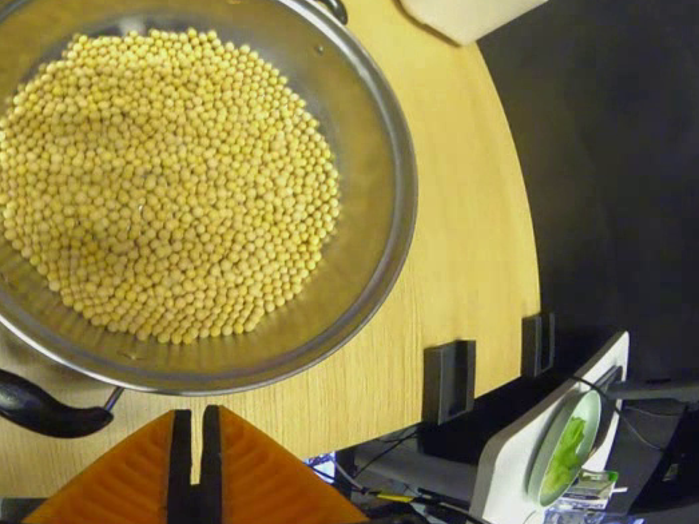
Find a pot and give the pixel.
<165, 170>
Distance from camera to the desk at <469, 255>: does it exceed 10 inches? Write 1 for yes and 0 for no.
1
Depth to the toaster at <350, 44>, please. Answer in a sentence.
I can't answer that: there isn't a toaster in the photo.
